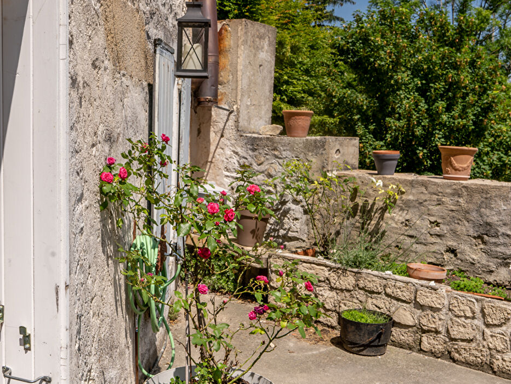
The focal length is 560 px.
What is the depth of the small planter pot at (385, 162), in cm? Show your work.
Endpoints: (371, 155), (399, 155)
True span ≈ 29.0 cm
Span in the image = 399 - 371 = 28 px
Distance from the camera = focal length · true span / span in the image = 560 · 29.0 / 28 = 580.0 cm
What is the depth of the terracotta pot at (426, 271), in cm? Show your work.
Endpoints: (406, 269), (446, 274)
True span ≈ 36.0 cm
Span in the image = √((446 - 406)² + (274 - 269)²) = 40 px
Distance from the camera = focal length · true span / span in the image = 560 · 36.0 / 40 = 504.0 cm
